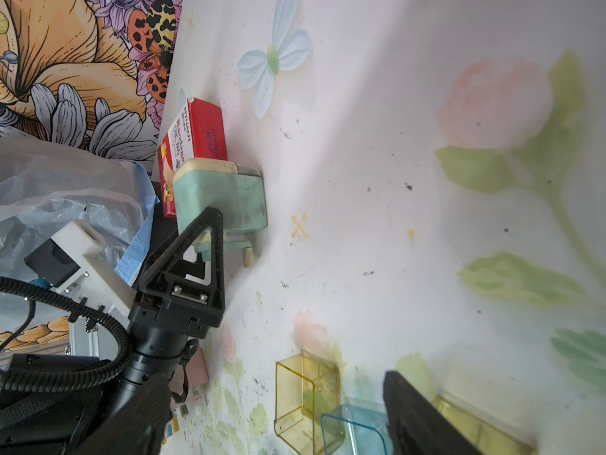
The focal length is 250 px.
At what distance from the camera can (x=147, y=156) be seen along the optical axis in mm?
526

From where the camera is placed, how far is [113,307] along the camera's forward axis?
0.214 metres

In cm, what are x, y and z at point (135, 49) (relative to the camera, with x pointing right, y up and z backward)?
(-28.5, 28.0, -41.0)

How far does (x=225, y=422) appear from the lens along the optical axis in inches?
13.40

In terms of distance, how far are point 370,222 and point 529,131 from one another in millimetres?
87

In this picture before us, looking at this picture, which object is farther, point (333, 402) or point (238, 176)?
point (238, 176)

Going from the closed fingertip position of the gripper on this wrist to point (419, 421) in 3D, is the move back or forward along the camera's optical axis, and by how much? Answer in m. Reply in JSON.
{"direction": "back", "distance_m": 0.019}

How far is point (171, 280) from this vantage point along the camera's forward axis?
0.591 feet

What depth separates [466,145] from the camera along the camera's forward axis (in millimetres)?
147

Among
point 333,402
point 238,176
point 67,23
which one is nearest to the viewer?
point 333,402

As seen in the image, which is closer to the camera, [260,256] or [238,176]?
[238,176]

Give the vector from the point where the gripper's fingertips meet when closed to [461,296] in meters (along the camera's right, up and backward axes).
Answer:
(0.096, 0.019, -0.056)

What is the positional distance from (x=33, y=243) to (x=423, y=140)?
403 mm

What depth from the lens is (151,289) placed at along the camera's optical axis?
0.173m

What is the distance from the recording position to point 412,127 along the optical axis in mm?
165

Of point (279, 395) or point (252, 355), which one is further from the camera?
point (252, 355)

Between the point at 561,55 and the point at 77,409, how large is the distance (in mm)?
356

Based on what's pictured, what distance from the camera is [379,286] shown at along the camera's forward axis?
0.181 meters

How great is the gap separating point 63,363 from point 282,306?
0.189 m

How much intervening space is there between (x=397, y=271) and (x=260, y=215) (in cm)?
13.8

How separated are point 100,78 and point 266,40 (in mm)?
343

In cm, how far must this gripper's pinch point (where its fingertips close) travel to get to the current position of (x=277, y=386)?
19.2

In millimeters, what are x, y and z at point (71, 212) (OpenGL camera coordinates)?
(-286, 18, -283)

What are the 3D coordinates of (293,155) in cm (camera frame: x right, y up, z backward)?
(-1.1, 6.1, -23.7)

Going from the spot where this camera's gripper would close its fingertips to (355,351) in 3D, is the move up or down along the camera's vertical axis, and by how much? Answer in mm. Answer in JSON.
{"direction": "down", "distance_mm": 33}

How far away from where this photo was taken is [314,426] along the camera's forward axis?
0.692ft

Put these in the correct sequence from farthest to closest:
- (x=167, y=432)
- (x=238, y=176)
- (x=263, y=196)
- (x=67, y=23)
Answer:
(x=167, y=432)
(x=67, y=23)
(x=263, y=196)
(x=238, y=176)
